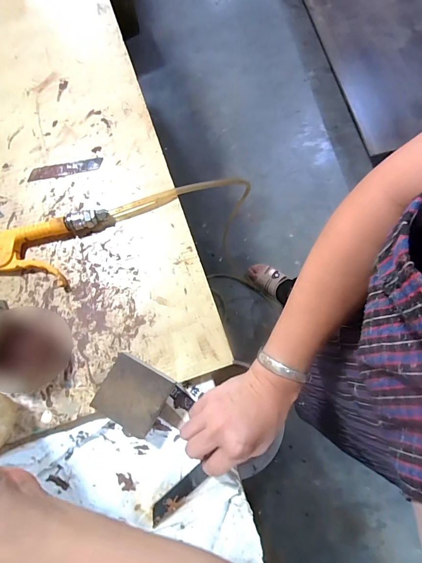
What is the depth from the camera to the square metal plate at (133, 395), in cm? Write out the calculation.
Edge pixels: (160, 372), (124, 433)
Physical size across the view ~ 7.8 cm
Apparent size = sqrt((160 - 124)**2 + (433 - 372)**2) = 71 px
Focal length ~ 310 px
Depth = focal length * physical size / apparent size = 310 * 7.8 / 71 = 34.1 cm
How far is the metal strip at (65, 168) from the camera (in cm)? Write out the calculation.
Edge pixels: (29, 176), (101, 163)
Physical size across the view ~ 10.0 cm
Apparent size = sqrt((101 - 29)**2 + (176 - 163)**2) = 73 px
Depth = focal length * physical size / apparent size = 310 * 10.0 / 73 = 42.5 cm
